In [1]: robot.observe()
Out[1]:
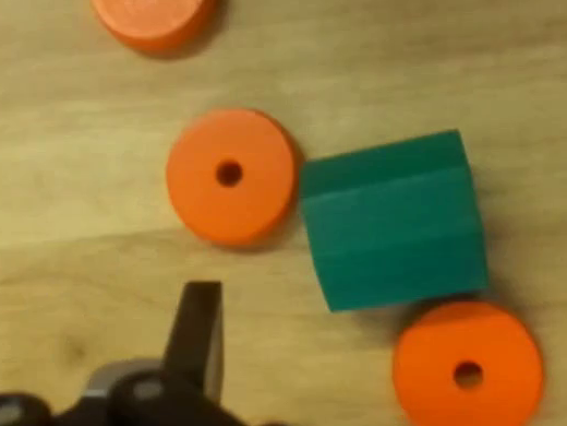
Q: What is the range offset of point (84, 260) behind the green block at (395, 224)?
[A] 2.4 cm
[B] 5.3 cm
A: B
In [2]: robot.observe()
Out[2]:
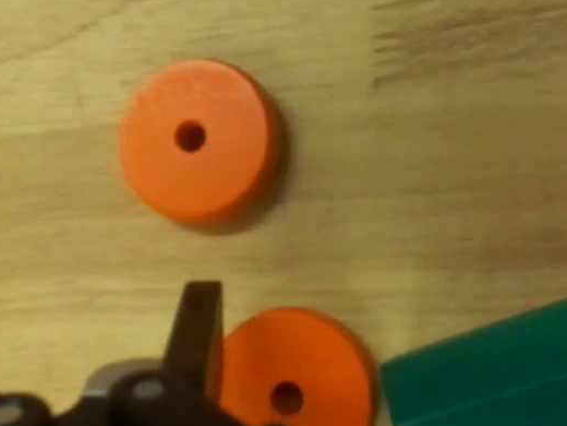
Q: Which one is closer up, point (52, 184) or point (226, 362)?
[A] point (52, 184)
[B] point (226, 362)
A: B
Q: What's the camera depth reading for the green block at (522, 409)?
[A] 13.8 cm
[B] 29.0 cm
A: A
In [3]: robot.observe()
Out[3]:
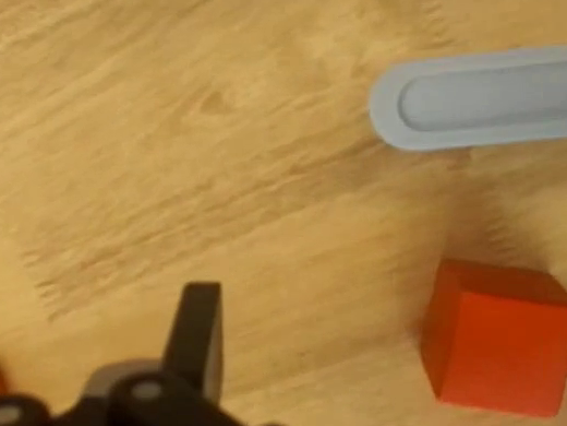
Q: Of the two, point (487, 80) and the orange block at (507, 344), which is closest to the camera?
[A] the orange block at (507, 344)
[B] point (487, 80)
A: B
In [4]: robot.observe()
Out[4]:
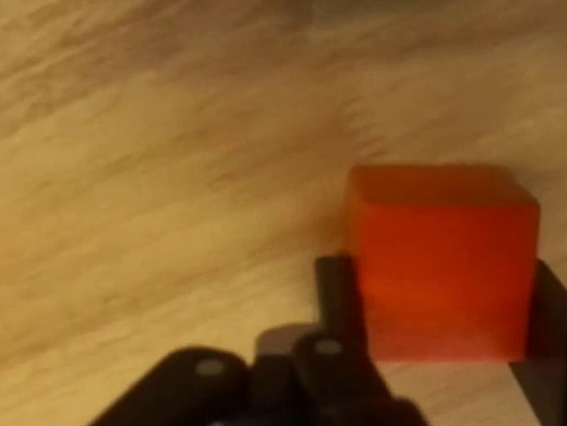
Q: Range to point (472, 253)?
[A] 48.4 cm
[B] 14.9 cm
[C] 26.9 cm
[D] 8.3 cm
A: B
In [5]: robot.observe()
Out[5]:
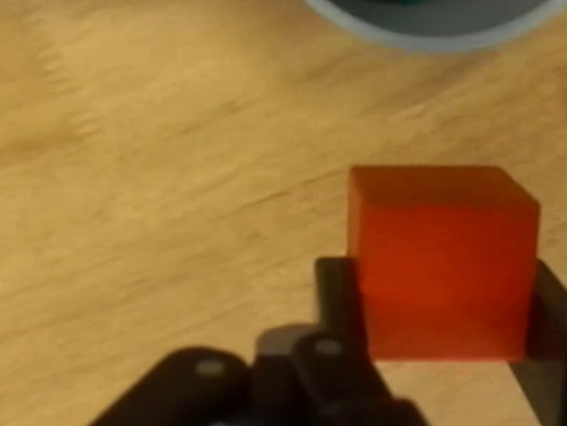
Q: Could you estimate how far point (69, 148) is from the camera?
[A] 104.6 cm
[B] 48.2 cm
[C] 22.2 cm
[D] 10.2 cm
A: C
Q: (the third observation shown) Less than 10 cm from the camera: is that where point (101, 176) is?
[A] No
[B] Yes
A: A
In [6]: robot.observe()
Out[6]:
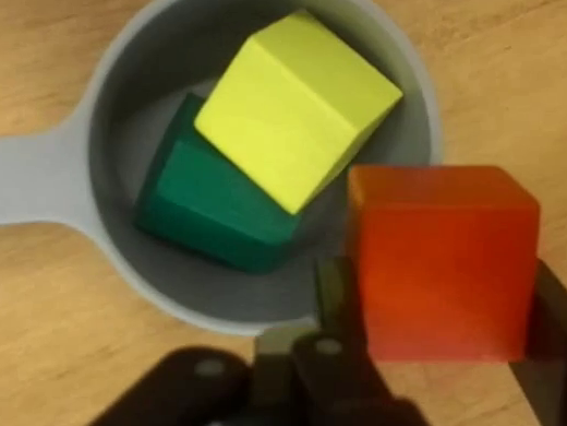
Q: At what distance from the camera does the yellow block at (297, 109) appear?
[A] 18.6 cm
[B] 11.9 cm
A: A
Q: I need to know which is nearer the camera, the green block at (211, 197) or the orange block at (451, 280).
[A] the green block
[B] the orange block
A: B
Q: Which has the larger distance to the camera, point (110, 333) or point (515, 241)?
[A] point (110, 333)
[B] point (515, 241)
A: A
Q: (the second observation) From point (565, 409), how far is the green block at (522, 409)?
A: 0.7 cm
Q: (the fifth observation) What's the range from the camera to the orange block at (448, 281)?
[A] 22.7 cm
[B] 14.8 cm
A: B
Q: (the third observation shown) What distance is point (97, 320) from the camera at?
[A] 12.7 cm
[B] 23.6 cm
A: B
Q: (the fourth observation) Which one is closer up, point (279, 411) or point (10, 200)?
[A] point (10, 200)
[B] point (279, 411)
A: B
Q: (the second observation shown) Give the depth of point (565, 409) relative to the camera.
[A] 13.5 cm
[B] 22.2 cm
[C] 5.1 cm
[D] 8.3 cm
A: A
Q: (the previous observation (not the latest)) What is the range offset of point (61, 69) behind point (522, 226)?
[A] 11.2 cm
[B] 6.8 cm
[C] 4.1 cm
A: B
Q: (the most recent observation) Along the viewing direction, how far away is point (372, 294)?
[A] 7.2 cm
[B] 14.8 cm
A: B
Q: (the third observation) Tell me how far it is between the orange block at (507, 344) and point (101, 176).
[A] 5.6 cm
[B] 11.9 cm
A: B
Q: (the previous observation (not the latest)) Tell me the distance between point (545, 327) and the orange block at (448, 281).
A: 1.9 cm
